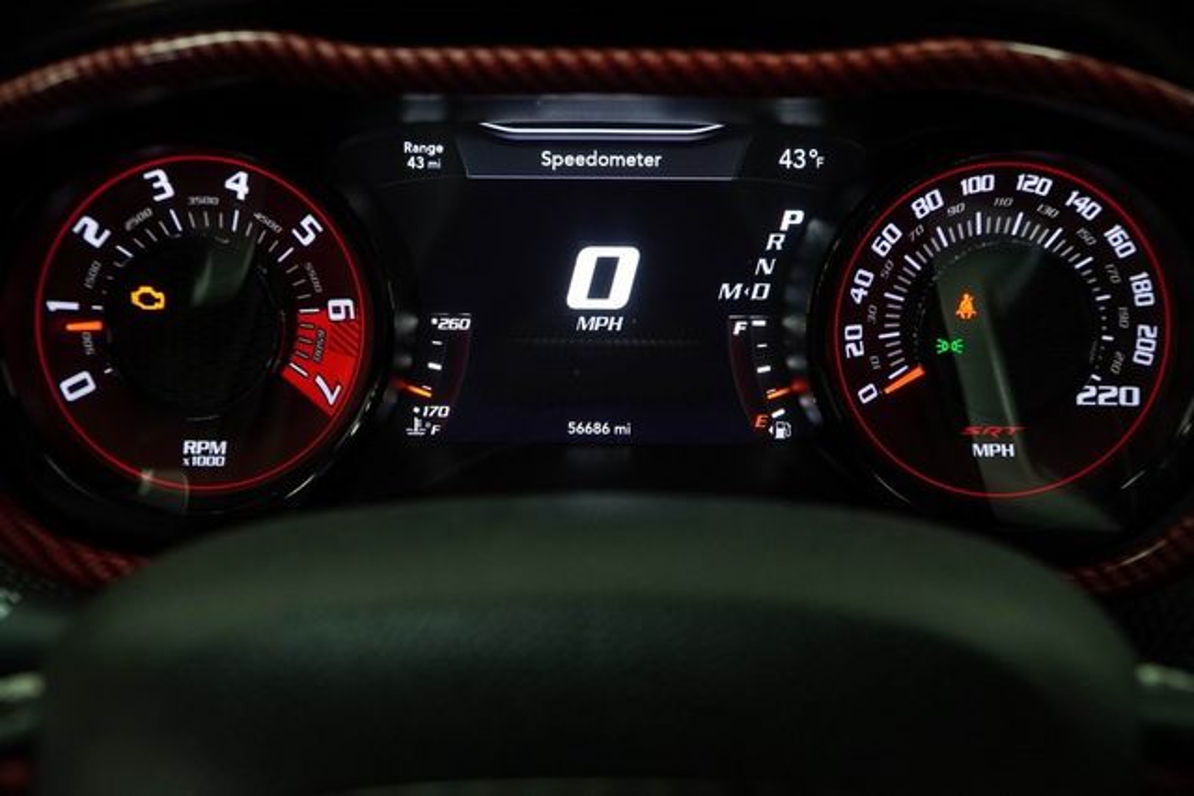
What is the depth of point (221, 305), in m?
0.495
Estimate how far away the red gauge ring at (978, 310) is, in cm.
51.0
